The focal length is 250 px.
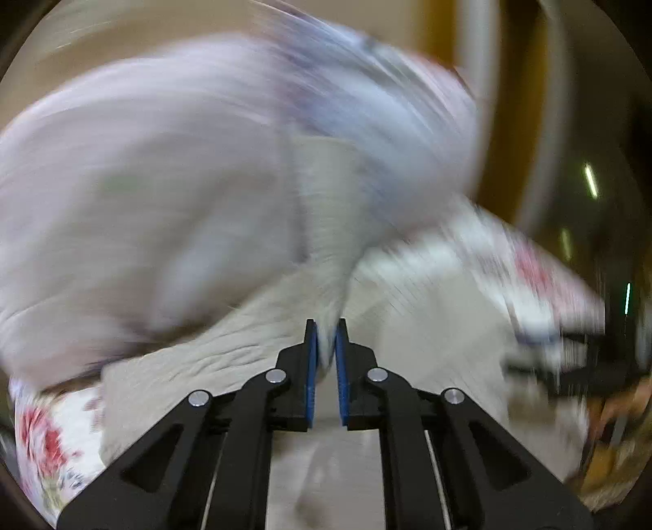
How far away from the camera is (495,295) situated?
1.229 feet

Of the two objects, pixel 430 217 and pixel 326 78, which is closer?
pixel 326 78

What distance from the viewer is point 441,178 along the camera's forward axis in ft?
1.342

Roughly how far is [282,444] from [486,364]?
0.896ft

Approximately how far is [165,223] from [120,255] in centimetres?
5.8

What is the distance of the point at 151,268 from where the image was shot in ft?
0.687

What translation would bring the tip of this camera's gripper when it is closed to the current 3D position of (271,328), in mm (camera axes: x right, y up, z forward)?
(-65, -35, 148)

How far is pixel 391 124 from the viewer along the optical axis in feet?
1.024

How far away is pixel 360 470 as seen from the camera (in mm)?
182

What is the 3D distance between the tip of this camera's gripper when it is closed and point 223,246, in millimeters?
174

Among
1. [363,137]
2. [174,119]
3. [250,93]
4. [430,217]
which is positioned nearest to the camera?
[174,119]

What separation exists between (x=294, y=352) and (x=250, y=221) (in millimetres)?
195

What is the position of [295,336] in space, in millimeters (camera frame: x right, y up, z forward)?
(-36, -76, 274)

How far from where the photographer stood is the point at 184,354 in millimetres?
237

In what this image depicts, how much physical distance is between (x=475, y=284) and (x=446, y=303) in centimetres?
9.9

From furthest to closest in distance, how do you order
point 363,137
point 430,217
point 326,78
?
1. point 430,217
2. point 363,137
3. point 326,78

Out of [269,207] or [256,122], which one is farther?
[269,207]

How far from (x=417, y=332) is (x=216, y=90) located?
1.185 ft

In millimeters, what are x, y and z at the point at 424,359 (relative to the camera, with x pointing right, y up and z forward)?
(118, -110, 274)

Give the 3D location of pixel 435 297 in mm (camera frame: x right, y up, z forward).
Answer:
(163, -44, 354)

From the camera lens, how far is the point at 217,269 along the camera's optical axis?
0.844 feet

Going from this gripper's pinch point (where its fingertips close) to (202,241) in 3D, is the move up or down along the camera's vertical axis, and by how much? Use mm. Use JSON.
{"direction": "up", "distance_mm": 63}

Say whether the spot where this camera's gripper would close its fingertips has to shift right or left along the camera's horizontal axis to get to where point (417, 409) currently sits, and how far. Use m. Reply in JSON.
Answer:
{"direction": "right", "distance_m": 0.026}

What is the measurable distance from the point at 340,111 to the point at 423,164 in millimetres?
173

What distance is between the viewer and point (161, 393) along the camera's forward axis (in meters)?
0.196

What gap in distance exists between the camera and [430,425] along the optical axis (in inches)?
2.47
